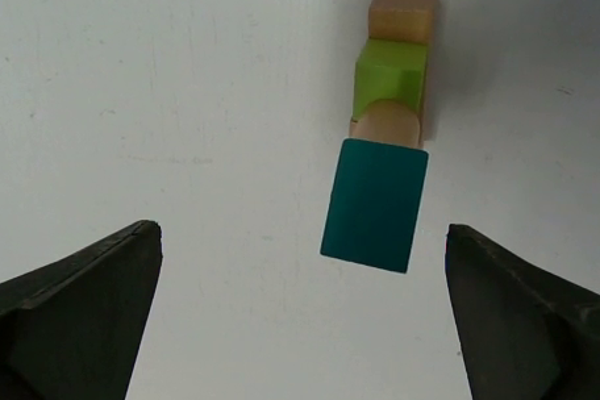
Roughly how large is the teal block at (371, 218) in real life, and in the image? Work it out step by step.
True size ~ 3.6 cm
Opposite edges: (363, 264), (386, 144)
Size in pixels = sqrt((386 - 363)**2 + (264 - 144)**2) = 122 px
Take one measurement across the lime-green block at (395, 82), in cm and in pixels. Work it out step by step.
True size ~ 2.6 cm
Opposite edges: (355, 79), (423, 85)
Size in pixels = sqrt((423 - 355)**2 + (85 - 79)**2) = 68 px
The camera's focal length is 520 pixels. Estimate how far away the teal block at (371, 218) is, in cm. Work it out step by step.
Distance = focal length * true size / size in pixels = 520 * 3.6 / 122 = 15.3 cm
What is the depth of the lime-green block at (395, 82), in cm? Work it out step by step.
Distance = focal length * true size / size in pixels = 520 * 2.6 / 68 = 19.9 cm
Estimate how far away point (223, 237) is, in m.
0.341
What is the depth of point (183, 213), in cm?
33.8
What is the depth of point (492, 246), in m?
0.121
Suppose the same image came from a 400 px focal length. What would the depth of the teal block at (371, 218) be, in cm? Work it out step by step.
Distance = focal length * true size / size in pixels = 400 * 3.6 / 122 = 11.8 cm
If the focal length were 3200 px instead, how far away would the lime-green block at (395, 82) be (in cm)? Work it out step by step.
Distance = focal length * true size / size in pixels = 3200 * 2.6 / 68 = 122.4 cm
